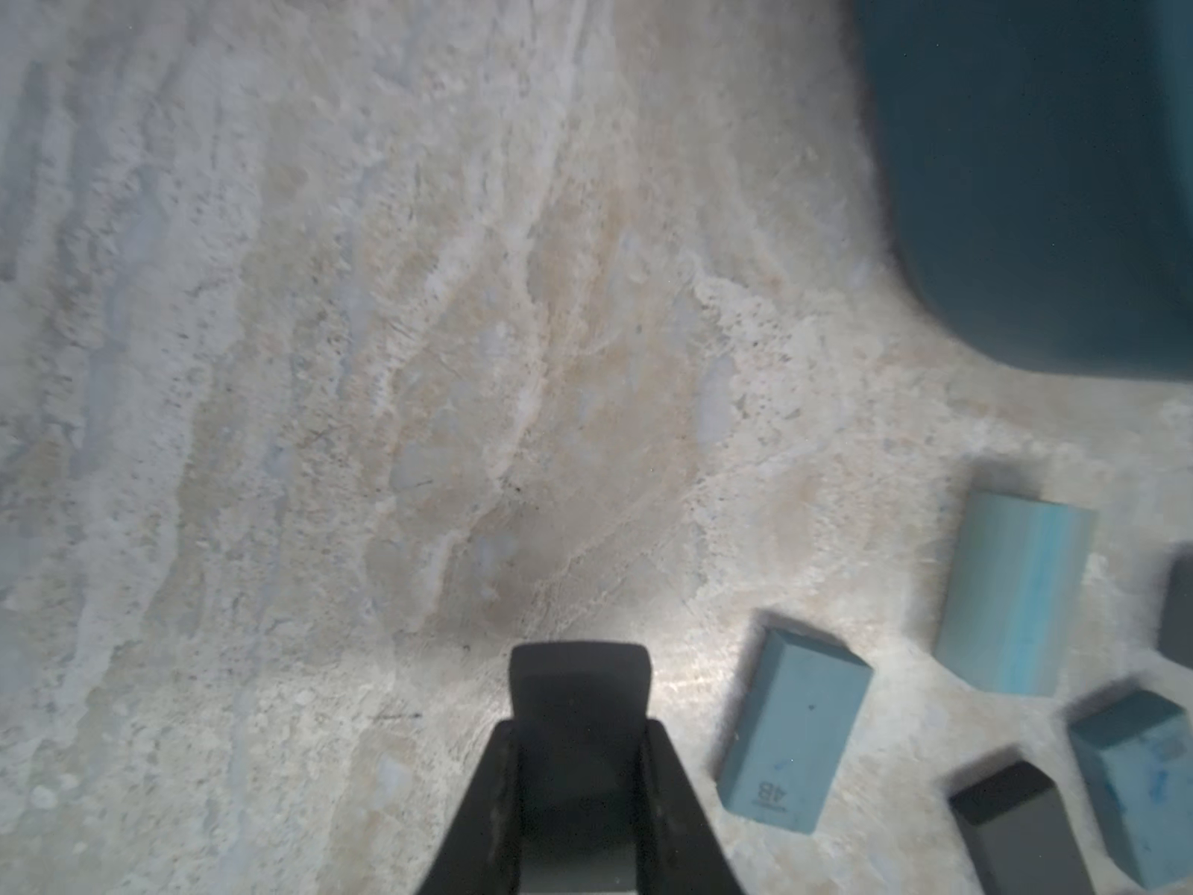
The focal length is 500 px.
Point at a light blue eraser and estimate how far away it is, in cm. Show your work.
Location: (1020, 554)
Edge pixels: (991, 690), (1033, 500)
Size in pixels = √((1033 - 991)² + (690 - 500)²) = 195 px
Actual size ≈ 4.4 cm
Depth = focal length · actual size / size in pixels = 500 · 4.4 / 195 = 11.3 cm
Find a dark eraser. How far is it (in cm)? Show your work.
Location: (1010, 815)
Edge pixels: (972, 861), (1068, 822)
Size in pixels = √((1068 - 972)² + (861 - 822)²) = 104 px
Actual size ≈ 2.6 cm
Depth = focal length · actual size / size in pixels = 500 · 2.6 / 104 = 12.5 cm
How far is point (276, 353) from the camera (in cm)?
11.5
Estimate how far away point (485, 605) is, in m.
0.125
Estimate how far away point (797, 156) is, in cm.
11.6
